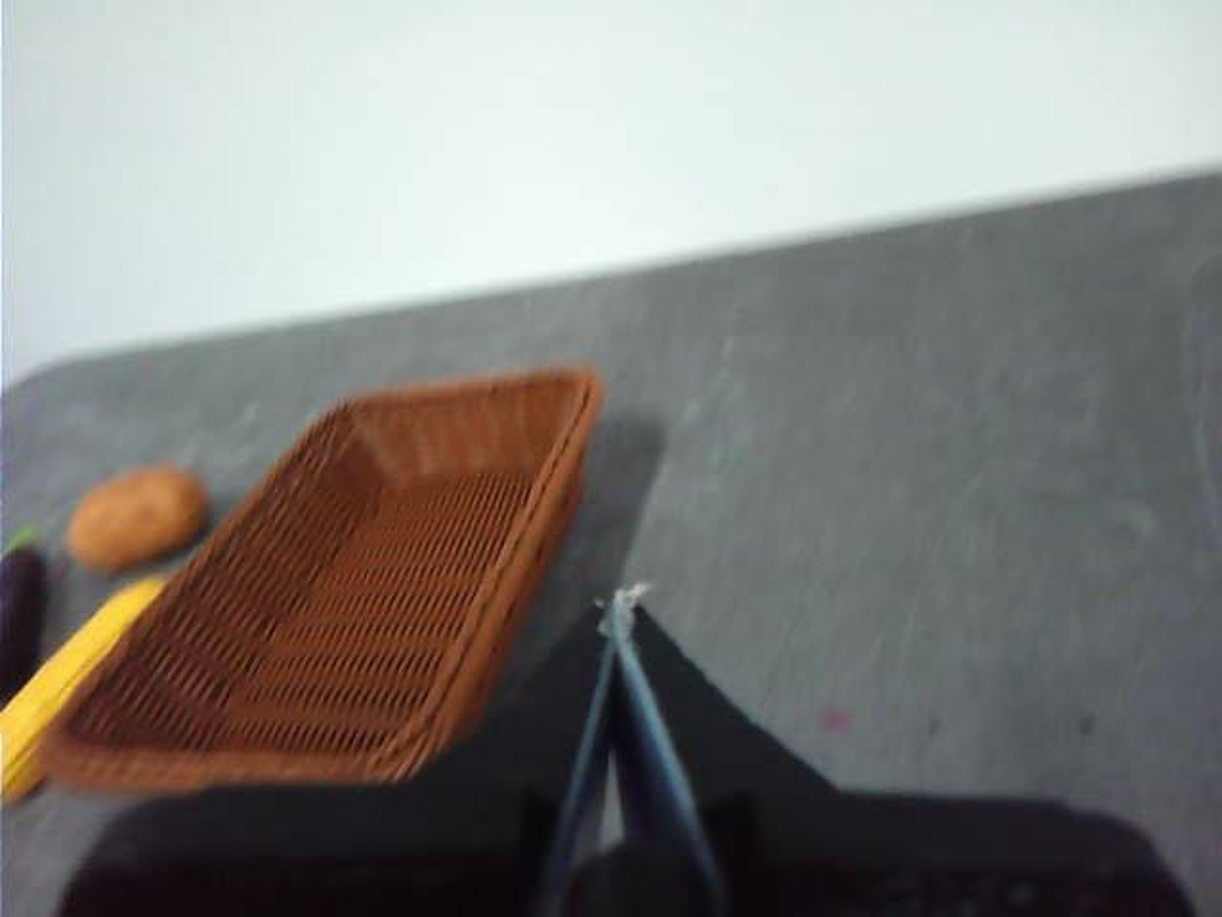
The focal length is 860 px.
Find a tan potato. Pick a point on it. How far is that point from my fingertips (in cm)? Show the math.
Where the fingertips would meet: pixel (625, 621), depth: about 13.4 cm
Tan potato: pixel (146, 511), depth: about 53.7 cm
Forward = object depth - fingertip depth = 53.7 - 13.4 = 40.3 cm
Right of the fingertips: about -29.8 cm
Down from the fingertips: about 0.8 cm
Straight-line distance = sqrt(forward^2 + right^2 + down^2) = sqrt(40.3^2 + (-29.8)^2 + 0.8^2) = 50.1 cm
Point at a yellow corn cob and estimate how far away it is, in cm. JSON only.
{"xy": [35, 705], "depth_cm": 42.1}
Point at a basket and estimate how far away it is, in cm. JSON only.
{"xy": [329, 640], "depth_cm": 44.3}
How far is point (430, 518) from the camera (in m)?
0.510
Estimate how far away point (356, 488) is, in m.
0.531
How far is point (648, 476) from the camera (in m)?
0.510
